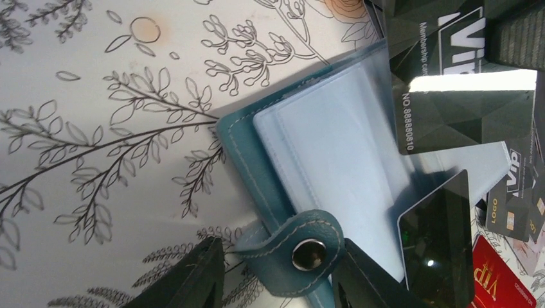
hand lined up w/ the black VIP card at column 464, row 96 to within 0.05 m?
No.
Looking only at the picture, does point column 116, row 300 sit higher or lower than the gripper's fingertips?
Lower.
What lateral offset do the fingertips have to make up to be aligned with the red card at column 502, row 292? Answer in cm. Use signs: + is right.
14.4
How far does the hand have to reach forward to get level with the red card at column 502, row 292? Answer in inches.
2.1
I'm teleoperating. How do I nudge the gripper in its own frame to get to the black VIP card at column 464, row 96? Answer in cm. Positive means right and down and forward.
[7.7, -4.4, 4.4]
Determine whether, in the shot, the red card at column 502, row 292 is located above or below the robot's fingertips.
Below.
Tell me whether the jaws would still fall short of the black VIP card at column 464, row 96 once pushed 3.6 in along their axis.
No.
